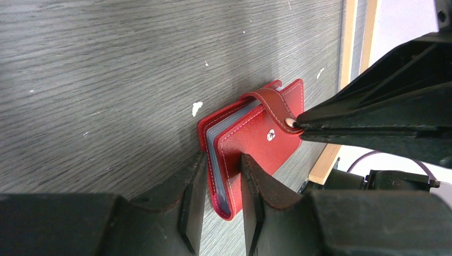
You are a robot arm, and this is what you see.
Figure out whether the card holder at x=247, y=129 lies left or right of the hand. right
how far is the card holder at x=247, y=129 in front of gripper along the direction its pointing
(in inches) 0.4 inches
